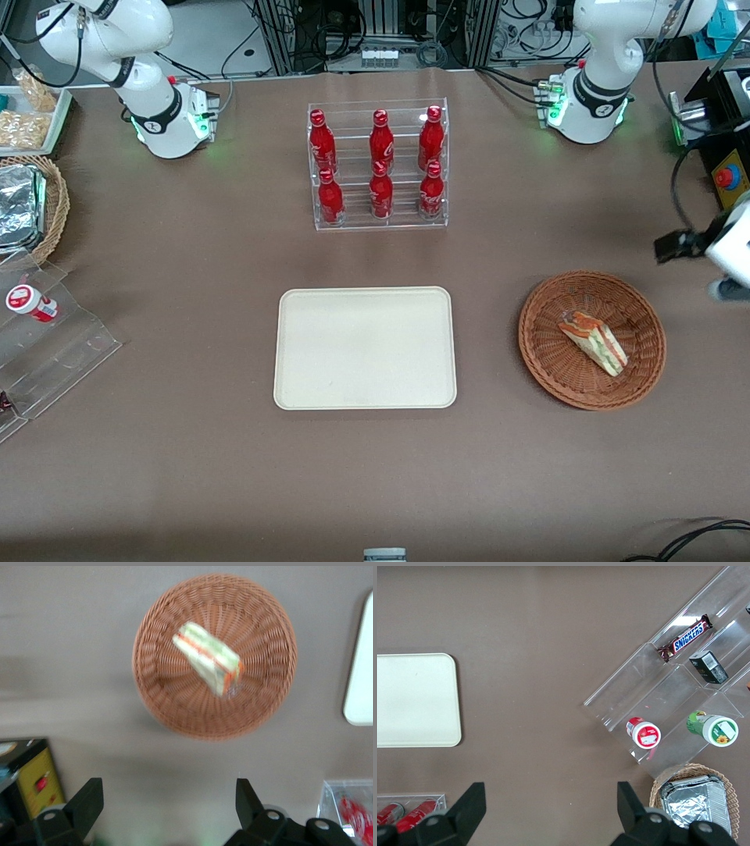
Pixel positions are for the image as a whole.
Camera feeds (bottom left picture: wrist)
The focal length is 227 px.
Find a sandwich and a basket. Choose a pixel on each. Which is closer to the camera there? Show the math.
Sandwich: pixel (210, 666), depth ≈ 35.1 cm
Basket: pixel (169, 703), depth ≈ 46.5 cm
Comparison: 35.1 < 46.5
Answer: sandwich
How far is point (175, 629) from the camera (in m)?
0.428
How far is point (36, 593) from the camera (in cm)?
42.7
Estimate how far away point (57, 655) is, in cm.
46.3
